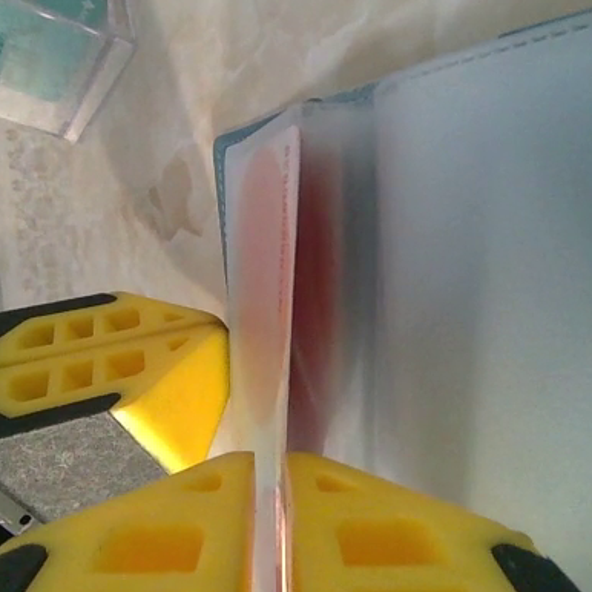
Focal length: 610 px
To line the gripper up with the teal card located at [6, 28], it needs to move 9.9cm to the left.
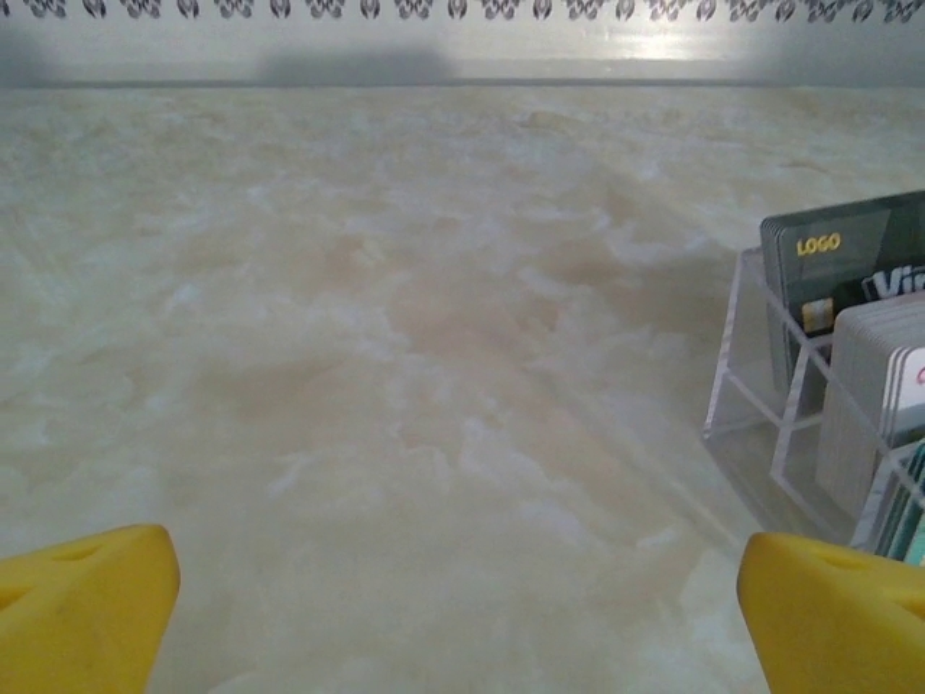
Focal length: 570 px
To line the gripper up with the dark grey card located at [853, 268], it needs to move 11.6cm to the right.
